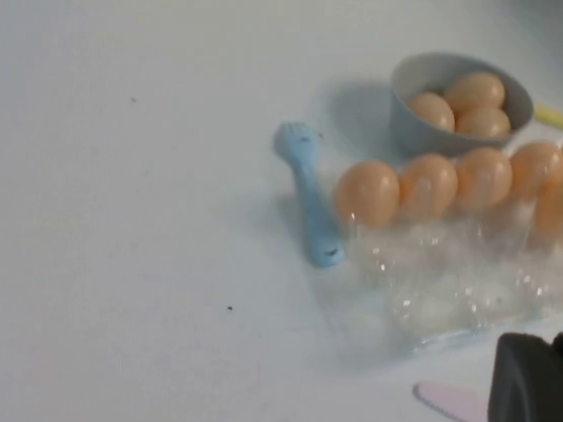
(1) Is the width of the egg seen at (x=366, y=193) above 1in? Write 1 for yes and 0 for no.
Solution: 1
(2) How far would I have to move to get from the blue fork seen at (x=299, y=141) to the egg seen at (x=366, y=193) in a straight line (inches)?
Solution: About 4.2in.
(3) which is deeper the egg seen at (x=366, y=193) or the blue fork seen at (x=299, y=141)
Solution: The blue fork.
